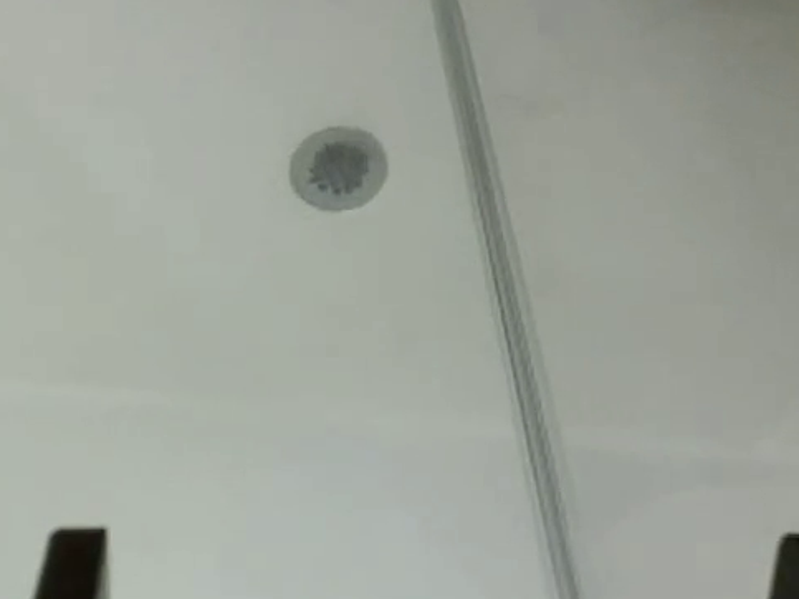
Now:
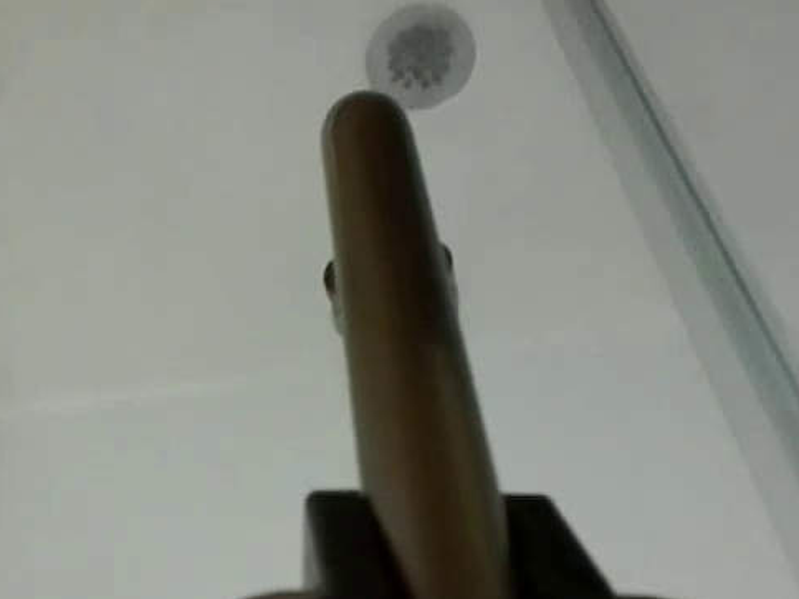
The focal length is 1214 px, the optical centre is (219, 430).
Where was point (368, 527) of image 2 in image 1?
on the gripper
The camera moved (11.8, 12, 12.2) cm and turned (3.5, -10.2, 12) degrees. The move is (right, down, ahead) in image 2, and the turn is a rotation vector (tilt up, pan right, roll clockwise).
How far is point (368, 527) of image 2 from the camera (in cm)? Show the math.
Same point in image 1: it moves with the camera, so can't triangulate
Estimated depth ≈ 15.5 cm
